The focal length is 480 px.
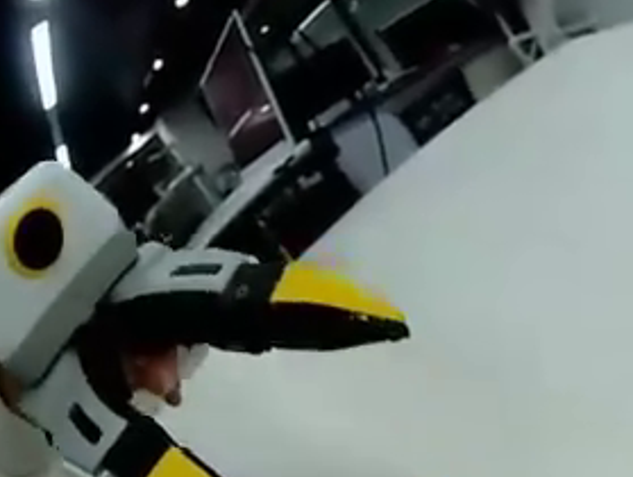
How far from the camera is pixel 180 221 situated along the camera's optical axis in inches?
163.08

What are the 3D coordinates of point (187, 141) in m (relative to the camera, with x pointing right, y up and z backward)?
(-1.373, 1.014, -4.815)

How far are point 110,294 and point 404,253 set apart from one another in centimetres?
29.5

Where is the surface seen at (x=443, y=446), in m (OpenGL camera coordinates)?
(0.057, -0.098, -0.205)

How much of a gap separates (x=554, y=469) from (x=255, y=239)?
3.73 metres

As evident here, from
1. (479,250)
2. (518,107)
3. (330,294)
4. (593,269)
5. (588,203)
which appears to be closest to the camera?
(330,294)

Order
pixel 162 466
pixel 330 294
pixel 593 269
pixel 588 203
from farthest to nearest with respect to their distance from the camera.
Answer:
pixel 588 203 → pixel 593 269 → pixel 330 294 → pixel 162 466

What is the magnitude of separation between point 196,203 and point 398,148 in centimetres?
258.7

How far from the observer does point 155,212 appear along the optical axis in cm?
394.0

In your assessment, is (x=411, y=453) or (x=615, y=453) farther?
(x=411, y=453)

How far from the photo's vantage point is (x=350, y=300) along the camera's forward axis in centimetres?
15.4

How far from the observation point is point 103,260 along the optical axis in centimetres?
18.3

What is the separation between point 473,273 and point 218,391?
28.3cm

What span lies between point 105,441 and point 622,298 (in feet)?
0.77

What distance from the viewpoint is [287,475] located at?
0.892 feet

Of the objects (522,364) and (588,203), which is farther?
(588,203)

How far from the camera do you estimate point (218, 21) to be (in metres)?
4.24

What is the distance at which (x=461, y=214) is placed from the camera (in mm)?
422

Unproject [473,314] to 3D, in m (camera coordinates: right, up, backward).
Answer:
(0.095, -0.046, -0.280)

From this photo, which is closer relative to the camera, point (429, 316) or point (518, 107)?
point (429, 316)

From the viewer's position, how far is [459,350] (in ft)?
0.85

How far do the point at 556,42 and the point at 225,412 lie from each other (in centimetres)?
244.4

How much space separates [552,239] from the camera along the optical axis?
0.958 ft
